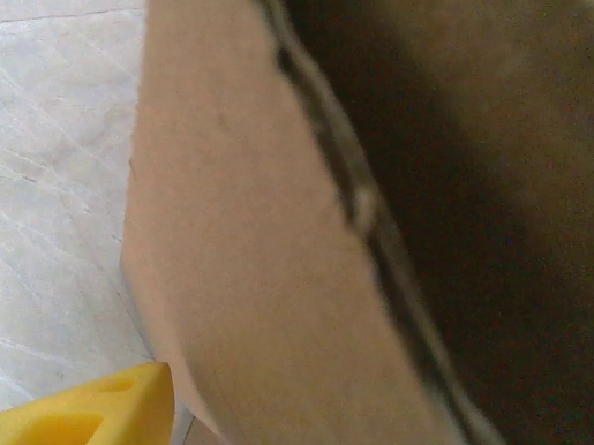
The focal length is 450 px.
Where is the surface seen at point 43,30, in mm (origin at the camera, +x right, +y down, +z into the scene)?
(-103, -78, 174)

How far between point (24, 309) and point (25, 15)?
117 millimetres

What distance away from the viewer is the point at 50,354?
152 mm

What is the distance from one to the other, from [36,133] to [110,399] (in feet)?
0.433

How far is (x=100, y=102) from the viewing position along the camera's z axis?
0.583 feet

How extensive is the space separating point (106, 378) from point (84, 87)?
0.137 meters

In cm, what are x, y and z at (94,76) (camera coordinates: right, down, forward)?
(-8.3, -6.0, 17.9)

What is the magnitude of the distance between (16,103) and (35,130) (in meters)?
0.013

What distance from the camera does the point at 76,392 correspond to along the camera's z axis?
74 mm

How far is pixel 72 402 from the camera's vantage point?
0.070m

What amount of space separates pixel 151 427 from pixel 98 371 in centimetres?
9.4

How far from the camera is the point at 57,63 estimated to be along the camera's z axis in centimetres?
17.4

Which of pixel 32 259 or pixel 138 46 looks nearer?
pixel 32 259

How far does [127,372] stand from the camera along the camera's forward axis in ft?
0.271

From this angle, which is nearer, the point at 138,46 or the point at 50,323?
the point at 50,323

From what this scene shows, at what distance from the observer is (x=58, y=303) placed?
0.156 m

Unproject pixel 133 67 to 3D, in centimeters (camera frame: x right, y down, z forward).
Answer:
(-6.9, -6.6, 18.6)

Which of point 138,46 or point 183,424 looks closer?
point 183,424

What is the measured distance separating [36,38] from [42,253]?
3.44 inches

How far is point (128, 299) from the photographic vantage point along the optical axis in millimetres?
166

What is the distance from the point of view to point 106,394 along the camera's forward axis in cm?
7.4
